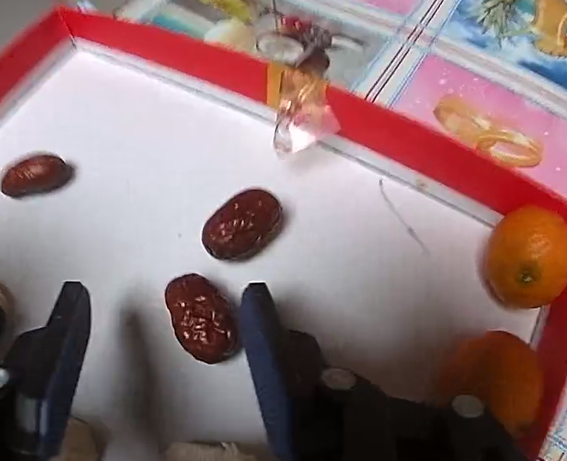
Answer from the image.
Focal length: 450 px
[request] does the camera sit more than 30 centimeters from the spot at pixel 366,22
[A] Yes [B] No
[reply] [B]
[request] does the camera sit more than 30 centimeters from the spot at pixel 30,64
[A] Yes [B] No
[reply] [B]
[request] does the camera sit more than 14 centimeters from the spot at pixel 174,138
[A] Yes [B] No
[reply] [A]
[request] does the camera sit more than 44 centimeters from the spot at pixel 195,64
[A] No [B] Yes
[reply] [A]
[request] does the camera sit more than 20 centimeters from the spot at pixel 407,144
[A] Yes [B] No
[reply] [B]
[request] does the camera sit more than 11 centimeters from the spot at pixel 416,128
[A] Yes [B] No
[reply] [A]
